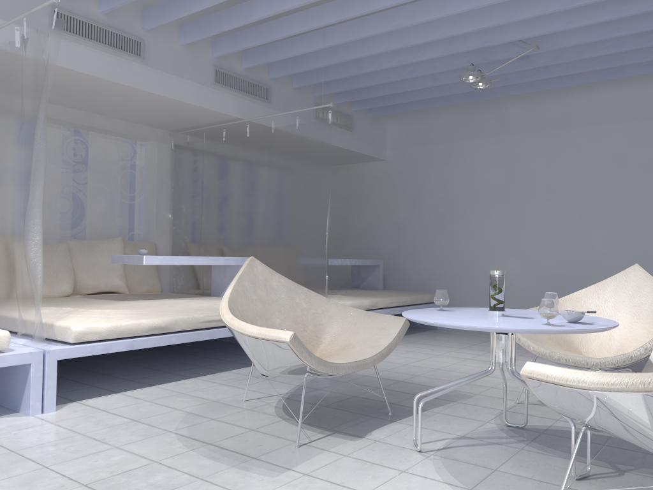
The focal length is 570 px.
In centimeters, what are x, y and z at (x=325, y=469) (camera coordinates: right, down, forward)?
(0, 80, 202)

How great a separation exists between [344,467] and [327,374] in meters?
0.42

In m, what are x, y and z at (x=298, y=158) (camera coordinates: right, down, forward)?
(-0.23, -0.71, 4.63)

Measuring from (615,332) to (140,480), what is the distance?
2501 mm

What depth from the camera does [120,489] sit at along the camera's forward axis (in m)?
1.82

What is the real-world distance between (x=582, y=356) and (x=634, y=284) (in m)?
0.60

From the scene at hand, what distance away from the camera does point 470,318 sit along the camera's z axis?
220 cm

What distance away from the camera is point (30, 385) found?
262 centimetres

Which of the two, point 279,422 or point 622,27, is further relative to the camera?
point 622,27

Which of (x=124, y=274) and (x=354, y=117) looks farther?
(x=354, y=117)

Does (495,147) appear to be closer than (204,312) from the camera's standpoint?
No

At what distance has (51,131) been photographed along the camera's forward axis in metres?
4.93

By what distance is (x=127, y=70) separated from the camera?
164 inches

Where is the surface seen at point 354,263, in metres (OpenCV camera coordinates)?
(0.31, 0.20, 6.17)

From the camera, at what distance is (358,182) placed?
7.39 metres

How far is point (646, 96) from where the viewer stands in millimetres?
5416

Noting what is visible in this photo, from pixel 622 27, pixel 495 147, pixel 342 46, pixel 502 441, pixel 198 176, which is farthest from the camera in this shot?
pixel 495 147

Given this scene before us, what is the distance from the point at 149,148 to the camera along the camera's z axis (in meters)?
5.65

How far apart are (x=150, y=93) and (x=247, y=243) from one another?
1.48 metres

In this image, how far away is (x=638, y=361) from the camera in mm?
2527

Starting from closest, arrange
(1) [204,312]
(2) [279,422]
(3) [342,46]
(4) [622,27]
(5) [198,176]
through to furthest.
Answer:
(2) [279,422] → (1) [204,312] → (4) [622,27] → (3) [342,46] → (5) [198,176]

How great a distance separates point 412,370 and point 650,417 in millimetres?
2526

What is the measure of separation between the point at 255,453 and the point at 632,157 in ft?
16.1
